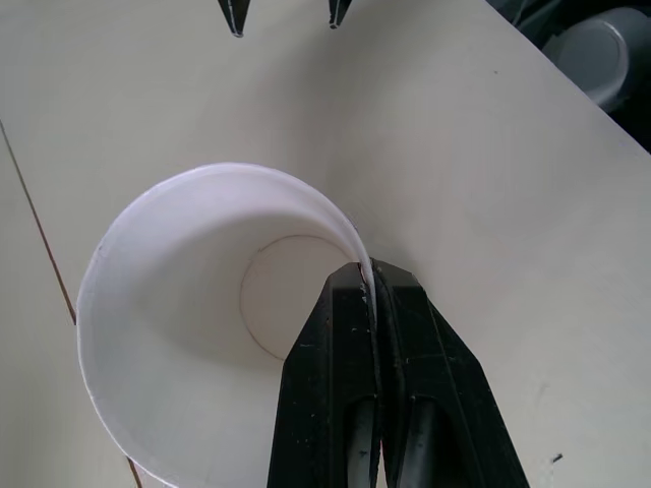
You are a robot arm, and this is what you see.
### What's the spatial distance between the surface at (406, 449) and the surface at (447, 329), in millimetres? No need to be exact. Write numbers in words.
Twenty millimetres

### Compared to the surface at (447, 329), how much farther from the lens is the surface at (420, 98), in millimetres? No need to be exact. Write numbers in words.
Two hundred seven millimetres

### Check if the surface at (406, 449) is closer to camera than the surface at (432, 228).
Yes

